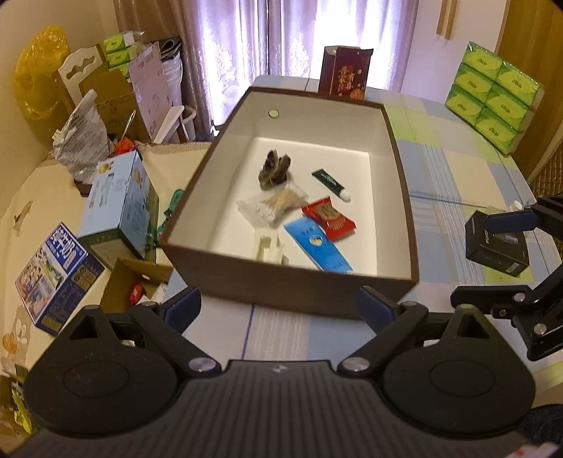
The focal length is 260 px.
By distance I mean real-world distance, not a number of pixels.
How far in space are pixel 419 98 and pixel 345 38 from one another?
878 millimetres

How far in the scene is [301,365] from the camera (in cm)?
6.1

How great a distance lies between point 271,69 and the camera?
1.415 meters

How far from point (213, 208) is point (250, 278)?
15.1 centimetres

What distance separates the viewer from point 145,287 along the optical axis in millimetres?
591

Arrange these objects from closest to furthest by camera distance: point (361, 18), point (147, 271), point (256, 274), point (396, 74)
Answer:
point (256, 274) → point (147, 271) → point (361, 18) → point (396, 74)

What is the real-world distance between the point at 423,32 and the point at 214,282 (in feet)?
4.992

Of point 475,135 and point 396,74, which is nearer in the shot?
point 475,135

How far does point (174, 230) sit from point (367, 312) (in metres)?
0.207

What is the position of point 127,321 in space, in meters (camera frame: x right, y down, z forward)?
(-0.056, 0.035, 0.080)

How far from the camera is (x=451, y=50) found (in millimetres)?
742

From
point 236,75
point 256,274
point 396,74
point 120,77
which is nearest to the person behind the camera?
point 256,274

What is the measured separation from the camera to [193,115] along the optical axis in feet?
4.931

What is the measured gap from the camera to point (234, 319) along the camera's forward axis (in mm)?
305

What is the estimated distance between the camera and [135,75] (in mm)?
821

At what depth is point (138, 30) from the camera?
119.4 centimetres

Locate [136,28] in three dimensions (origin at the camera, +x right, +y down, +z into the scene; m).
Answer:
(-0.953, -1.304, 1.176)

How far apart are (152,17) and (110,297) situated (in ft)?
5.526

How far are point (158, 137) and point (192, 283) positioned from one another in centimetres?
104.6

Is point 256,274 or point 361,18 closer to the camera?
point 256,274

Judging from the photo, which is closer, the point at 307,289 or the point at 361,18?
the point at 307,289

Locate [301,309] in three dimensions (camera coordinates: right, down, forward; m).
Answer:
(0.025, 0.100, 0.300)

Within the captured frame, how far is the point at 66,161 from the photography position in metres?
0.704
